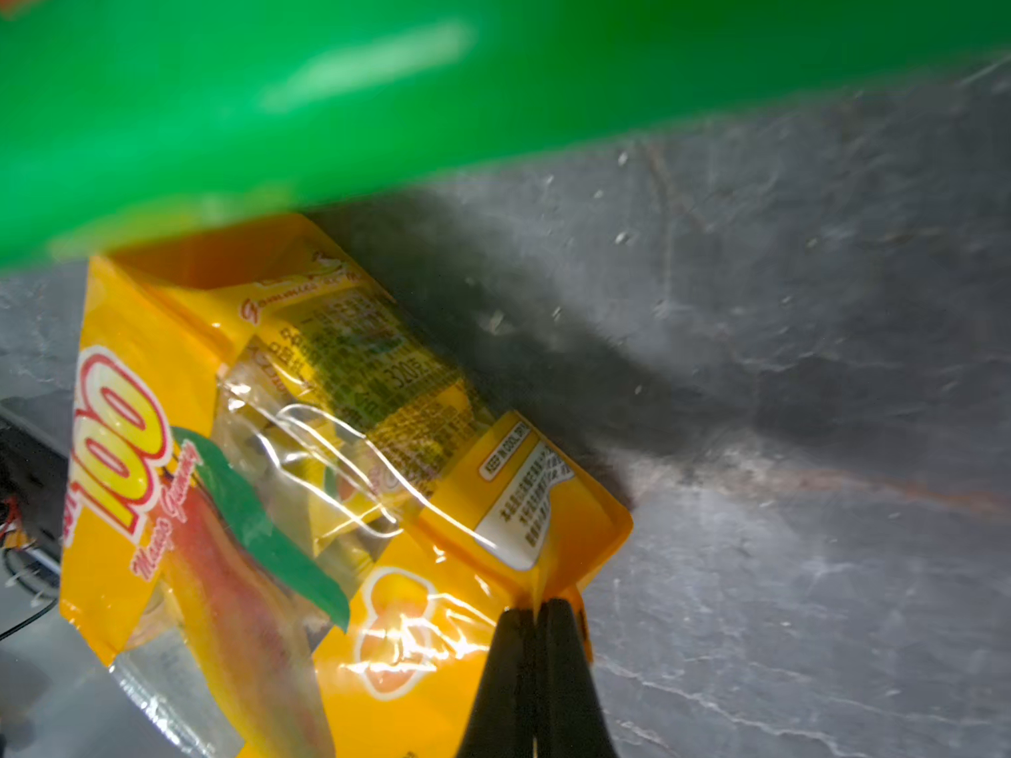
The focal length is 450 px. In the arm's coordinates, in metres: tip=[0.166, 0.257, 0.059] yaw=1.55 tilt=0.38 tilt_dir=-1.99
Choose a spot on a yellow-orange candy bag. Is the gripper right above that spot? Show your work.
Yellow-orange candy bag: at (313, 521)
Going straight down, the gripper lands at: (554, 604)
Error right in the picture ≈ -0.060 m
Error up in the picture ≈ 0.013 m
Picture right, in the arm's axes = (cos(yaw), sin(yaw)) = (cos(1.55), sin(1.55)) = (0.021, 1.000)
Picture up, in the arm's axes = (-sin(yaw), cos(yaw)) = (-1.000, 0.021)
Move = error right × picture right + error up × picture up = -0.060 × (0.021, 1.000) + 0.013 × (-1.000, 0.021) = (-0.014, -0.060) m
New position = tip + move = (0.166, 0.257) + (-0.014, -0.060) = (0.152, 0.197) m
Length of the move = √((-0.014)² + (-0.060)²) = 0.062 m
Lined up (within 0.02 m)? 0.062 ≥ 0.02, so no
